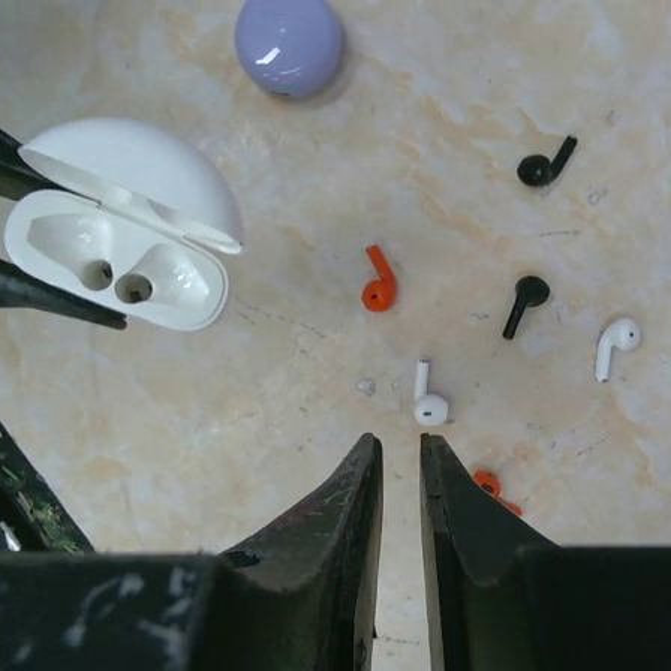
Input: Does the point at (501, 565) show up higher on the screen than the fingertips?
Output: No.
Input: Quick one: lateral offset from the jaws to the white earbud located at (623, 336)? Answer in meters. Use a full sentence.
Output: The TCP must translate sideways to align with the white earbud located at (623, 336), by 0.103 meters right.
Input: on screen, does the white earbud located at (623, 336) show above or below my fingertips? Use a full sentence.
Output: In the picture, the white earbud located at (623, 336) is above the fingertips.
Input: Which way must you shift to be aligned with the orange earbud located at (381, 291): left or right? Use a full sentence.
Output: The side of the gripper that the orange earbud located at (381, 291) is on is the left.
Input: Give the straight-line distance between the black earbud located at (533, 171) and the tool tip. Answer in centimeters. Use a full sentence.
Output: From the fingertips, the distance to the black earbud located at (533, 171) comes to 17.9 centimeters.
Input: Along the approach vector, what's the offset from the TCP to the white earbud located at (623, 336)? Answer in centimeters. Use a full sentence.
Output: The remaining forward travel before the fingers are even with the white earbud located at (623, 336) is 11.2 centimeters.
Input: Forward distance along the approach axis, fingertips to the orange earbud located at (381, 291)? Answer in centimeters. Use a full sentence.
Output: For the fingertips to be even with the orange earbud located at (381, 291), the arm must advance 12.6 centimeters.
